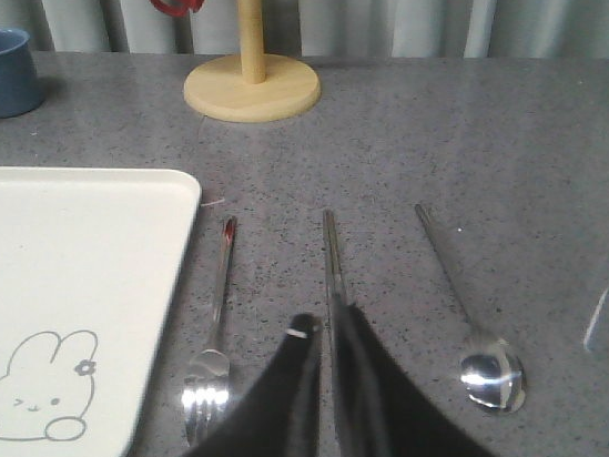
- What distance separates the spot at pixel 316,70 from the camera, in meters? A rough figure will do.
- approximately 0.64m
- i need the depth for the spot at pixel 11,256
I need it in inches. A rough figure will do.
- approximately 16in
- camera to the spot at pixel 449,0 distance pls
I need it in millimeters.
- approximately 648mm
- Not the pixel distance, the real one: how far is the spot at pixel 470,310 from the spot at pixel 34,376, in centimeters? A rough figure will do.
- approximately 27cm
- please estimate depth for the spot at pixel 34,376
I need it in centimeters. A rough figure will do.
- approximately 32cm
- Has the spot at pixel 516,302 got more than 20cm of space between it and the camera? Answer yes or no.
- yes
